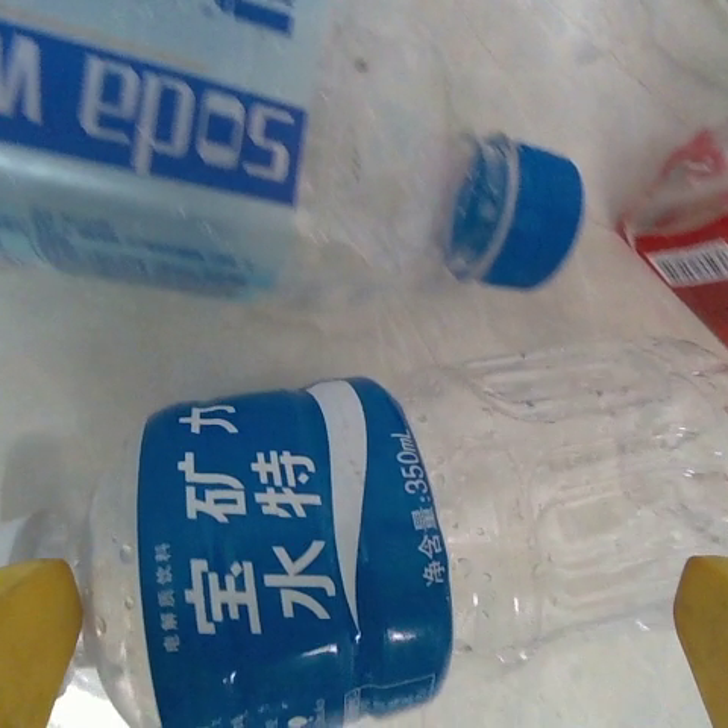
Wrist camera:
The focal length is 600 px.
How far sideways must you move the gripper to be aligned with the blue wrap label seen at (296, 554)? Report lengths in millimeters. A rough figure will do. Count right as positive. -11
Is a blue cap visible? Reply YES or NO. YES.
